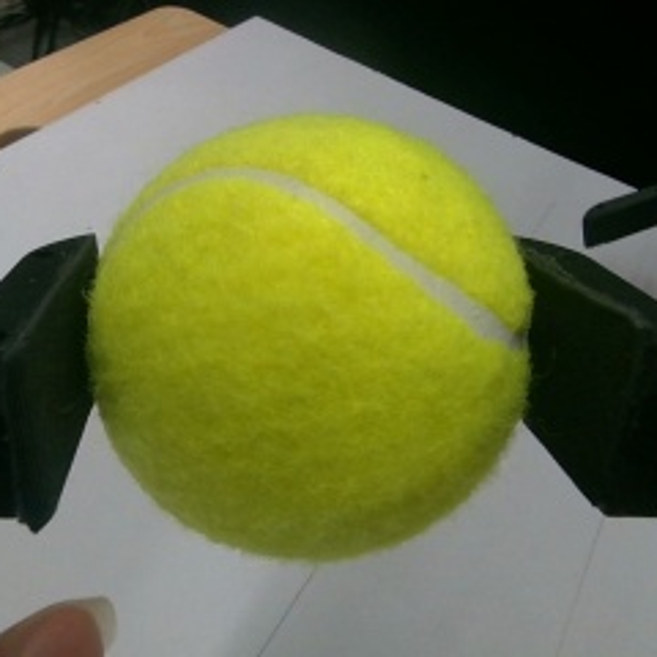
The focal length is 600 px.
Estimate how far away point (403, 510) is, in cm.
8.6
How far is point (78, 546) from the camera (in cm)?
23.0
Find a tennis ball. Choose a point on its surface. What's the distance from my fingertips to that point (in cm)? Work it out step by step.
Where the fingertips would meet: pixel (285, 302), depth ≈ 10.8 cm
Tennis ball: pixel (305, 343), depth ≈ 7.8 cm
Ahead = object depth − fingertip depth = 7.8 − 10.8 = -3.0 cm
Right of the fingertips ≈ 0.1 cm
Down from the fingertips ≈ 0.7 cm
Distance = √(ahead² + right² + down²) = √((-3.0)² + 0.1² + 0.7²) = 3.1 cm
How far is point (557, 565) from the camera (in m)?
0.25
